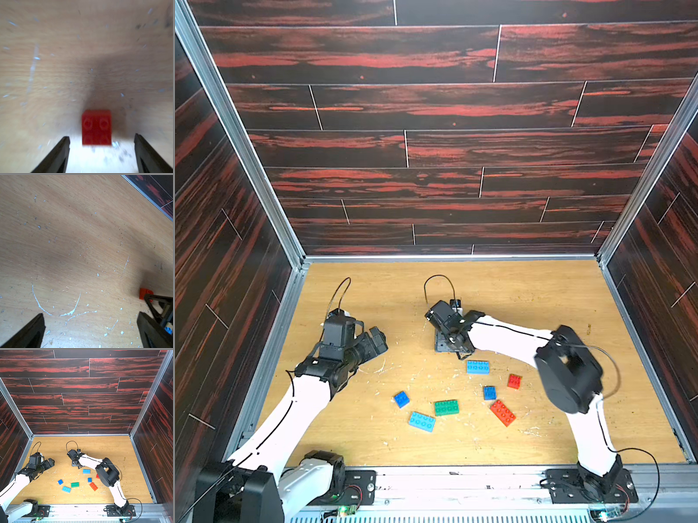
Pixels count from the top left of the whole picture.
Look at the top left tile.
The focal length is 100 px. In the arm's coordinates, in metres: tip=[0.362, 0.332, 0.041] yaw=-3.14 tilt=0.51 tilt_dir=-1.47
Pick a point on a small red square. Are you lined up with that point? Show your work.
Small red square: pixel (96, 127)
Going straight down, the gripper lands at: (100, 139)
Offset right in the image ≈ -0.003 m
Offset up in the image ≈ 0.011 m
Image right, in the arm's axes = (cos(yaw), sin(yaw)) = (cos(-3.14), sin(-3.14)) = (-1.000, -0.002)
Image up, in the arm's axes = (-sin(yaw), cos(yaw)) = (0.002, -1.000)
Move = offset right × image right + offset up × image up = -0.003 × (-1.000, -0.002) + 0.011 × (0.002, -1.000) = (0.003, -0.011) m
New position = tip + move = (0.362, 0.332) + (0.003, -0.011) = (0.365, 0.321) m
Length of the move = √(0.003² + (-0.011)²) = 0.011 m
Lined up (within 0.02 m)? 0.011 < 0.02, so yes
